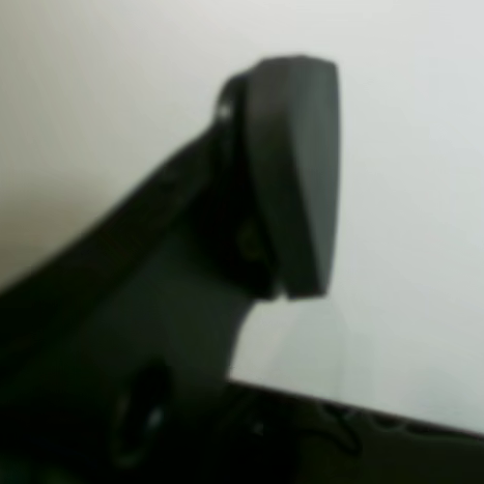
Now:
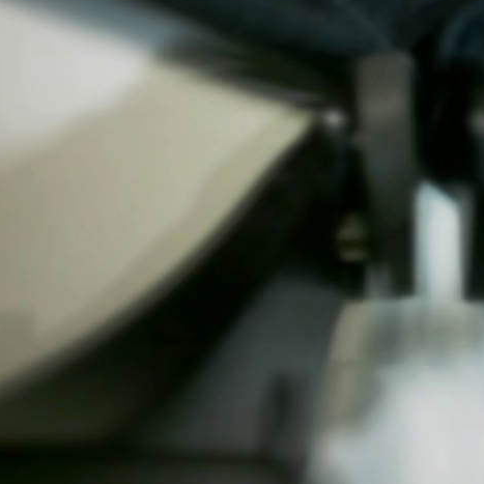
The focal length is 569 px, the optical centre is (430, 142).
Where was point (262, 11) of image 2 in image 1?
out of view
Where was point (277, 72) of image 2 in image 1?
out of view
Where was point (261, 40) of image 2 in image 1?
out of view
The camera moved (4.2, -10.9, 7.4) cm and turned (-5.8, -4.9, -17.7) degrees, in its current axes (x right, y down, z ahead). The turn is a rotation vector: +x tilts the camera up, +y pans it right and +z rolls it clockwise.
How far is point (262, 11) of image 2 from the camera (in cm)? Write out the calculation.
Match in image 1: out of view, so can't triangulate
Depth by eye ~ 11.5 cm
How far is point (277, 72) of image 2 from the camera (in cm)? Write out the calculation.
Match in image 1: out of view, so can't triangulate
Depth by eye ~ 12.2 cm
